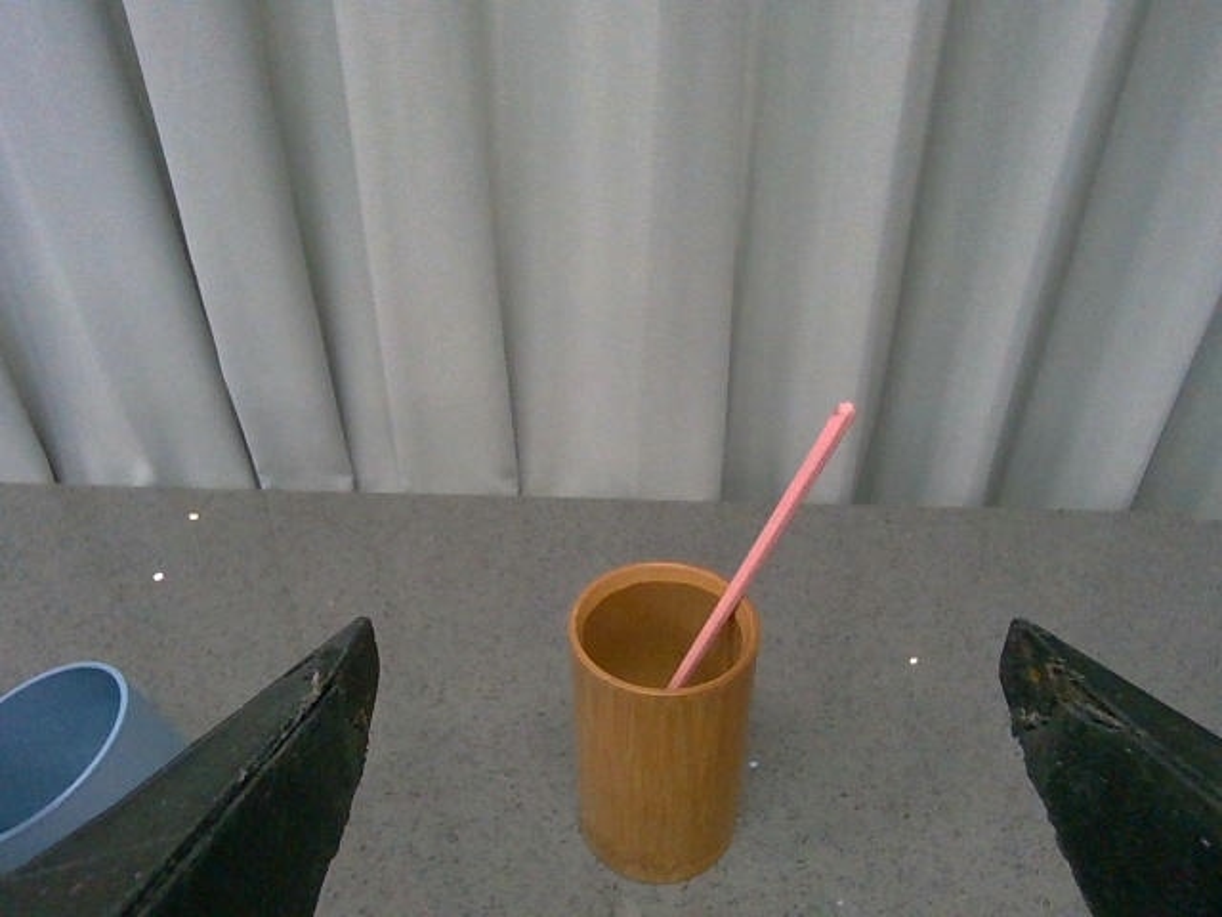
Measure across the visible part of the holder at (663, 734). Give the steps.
Actual size ≈ 7.2 cm
Edge pixels: (577, 723), (747, 723)
Apparent size = 747 - 577 = 170 px
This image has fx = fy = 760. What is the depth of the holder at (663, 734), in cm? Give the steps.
Depth = focal length * actual size / apparent size = 760 * 7.2 / 170 = 32.2 cm
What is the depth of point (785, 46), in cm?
49.1
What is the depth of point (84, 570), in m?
0.557
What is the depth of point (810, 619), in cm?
51.0
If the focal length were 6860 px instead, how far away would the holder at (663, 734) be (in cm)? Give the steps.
Depth = focal length * actual size / apparent size = 6860 * 7.2 / 170 = 290.5 cm
